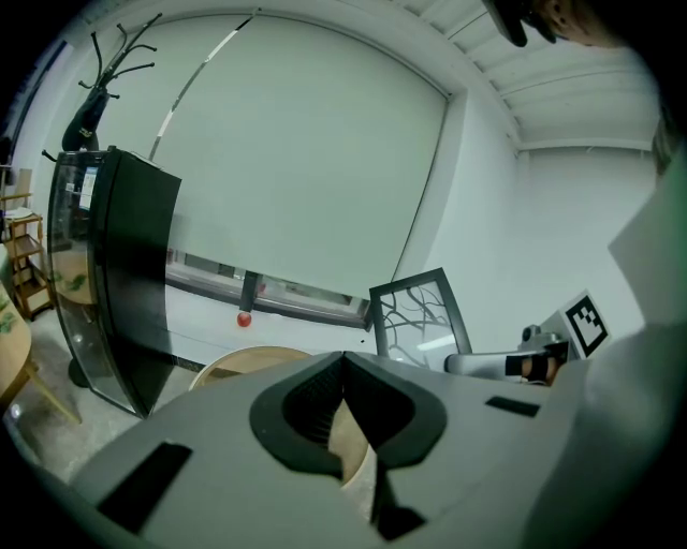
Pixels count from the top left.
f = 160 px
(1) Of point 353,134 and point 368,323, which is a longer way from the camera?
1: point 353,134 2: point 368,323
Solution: 2
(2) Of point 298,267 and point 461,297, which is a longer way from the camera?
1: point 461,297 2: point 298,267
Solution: 1
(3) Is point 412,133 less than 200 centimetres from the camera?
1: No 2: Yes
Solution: 2
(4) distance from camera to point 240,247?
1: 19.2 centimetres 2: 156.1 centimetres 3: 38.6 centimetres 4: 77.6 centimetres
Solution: 4
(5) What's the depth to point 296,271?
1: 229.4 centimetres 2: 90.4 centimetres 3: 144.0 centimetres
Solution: 2
